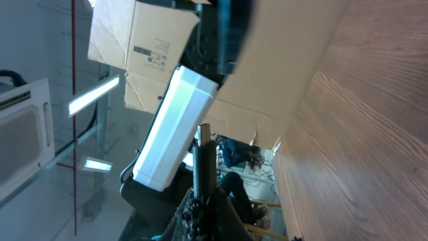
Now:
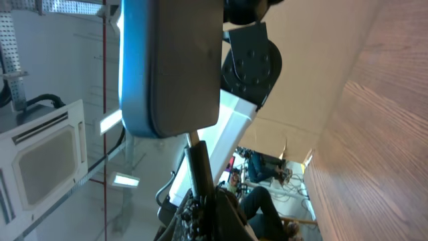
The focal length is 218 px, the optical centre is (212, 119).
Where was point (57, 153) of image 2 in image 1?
[18, 135]
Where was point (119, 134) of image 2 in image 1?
[90, 117]
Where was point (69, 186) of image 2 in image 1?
[33, 170]
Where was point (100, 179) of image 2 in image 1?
[69, 164]
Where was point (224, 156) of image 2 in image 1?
[185, 136]
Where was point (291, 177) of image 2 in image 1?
[263, 163]
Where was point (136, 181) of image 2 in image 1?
[109, 166]
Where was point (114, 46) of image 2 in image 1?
[85, 22]
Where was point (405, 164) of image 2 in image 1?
[358, 151]
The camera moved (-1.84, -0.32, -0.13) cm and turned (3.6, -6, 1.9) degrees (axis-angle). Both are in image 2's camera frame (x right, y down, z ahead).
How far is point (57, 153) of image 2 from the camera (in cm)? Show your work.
In image 1: (18, 135)
Lens distortion: small
With the camera's turn undone = (18, 135) rotated by (-3.6, 6, -1.9) degrees = (55, 153)
Disparity in x = 55 − 57 = -2 px, too small to triangulate
Estimated depth ≈ 221.1 cm
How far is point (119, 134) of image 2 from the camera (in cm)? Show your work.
In image 1: (90, 117)
Lens distortion: small
With the camera's turn undone = (90, 117) rotated by (-3.6, 6, -1.9) degrees = (118, 134)
Disparity in x = 118 − 119 = -1 px, too small to triangulate
Estimated depth ≈ 422.3 cm
